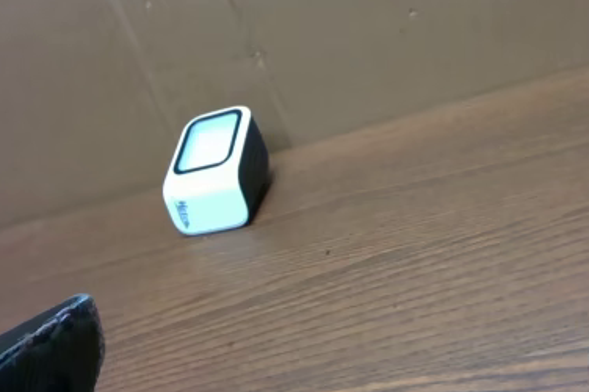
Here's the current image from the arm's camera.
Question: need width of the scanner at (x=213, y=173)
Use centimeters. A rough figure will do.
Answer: 12 cm

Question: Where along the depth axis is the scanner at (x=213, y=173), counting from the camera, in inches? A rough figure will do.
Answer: 20 in

